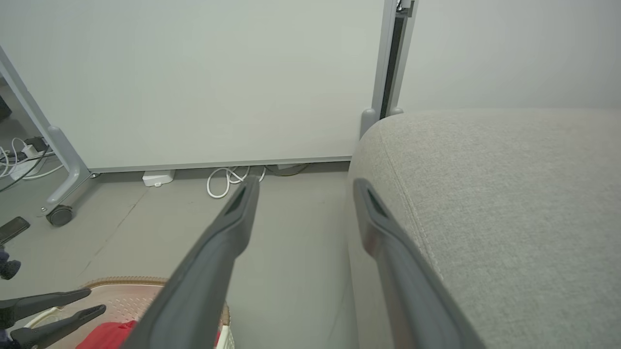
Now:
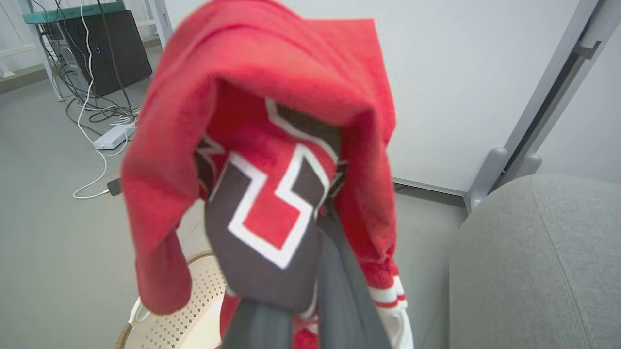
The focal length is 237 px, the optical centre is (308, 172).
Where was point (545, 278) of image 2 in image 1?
[388, 193]
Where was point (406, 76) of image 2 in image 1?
[269, 57]
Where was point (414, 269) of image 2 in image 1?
[325, 236]
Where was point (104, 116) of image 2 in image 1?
out of view
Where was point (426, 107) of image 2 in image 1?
[297, 84]
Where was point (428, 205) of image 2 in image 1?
[330, 176]
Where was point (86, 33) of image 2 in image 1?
out of view
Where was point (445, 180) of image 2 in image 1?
[336, 149]
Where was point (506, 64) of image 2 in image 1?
[348, 32]
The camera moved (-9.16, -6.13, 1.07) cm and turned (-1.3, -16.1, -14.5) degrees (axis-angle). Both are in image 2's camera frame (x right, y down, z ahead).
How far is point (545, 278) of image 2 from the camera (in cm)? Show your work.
Same point in image 1: (388, 193)
Lens distortion: too large to triangulate
Depth by eye ≈ 23.7 cm
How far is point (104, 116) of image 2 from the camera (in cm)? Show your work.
Same point in image 1: out of view, so can't triangulate
Depth by eye ≈ 126.8 cm
